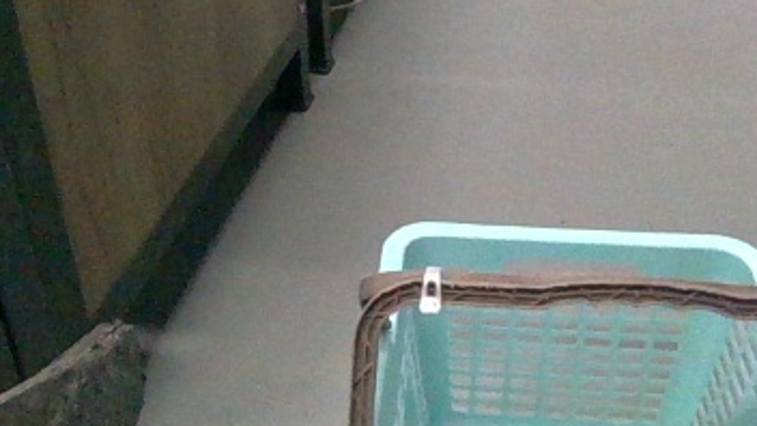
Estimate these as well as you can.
How far is the basket handle displaced sideways from the gripper fingers? Give it in inches.
It comes to 0.5 in left.
Distance the end effector must still advance to draw even with the basket handle? Give it in inches.
Estimated 10.6 in.
